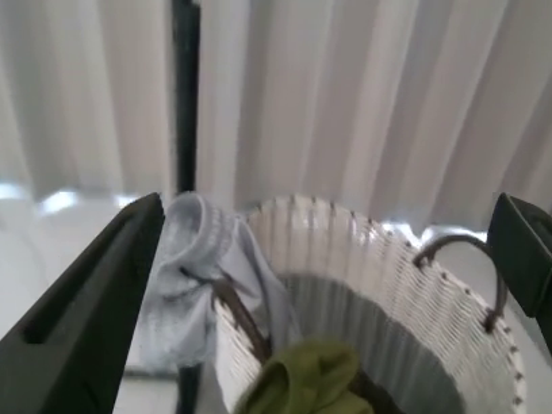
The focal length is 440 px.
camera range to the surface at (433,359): 64.8 centimeters
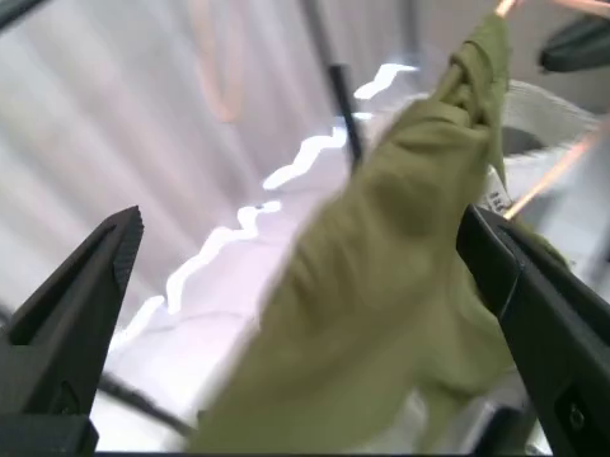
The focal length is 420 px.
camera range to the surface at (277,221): 169.1 centimeters
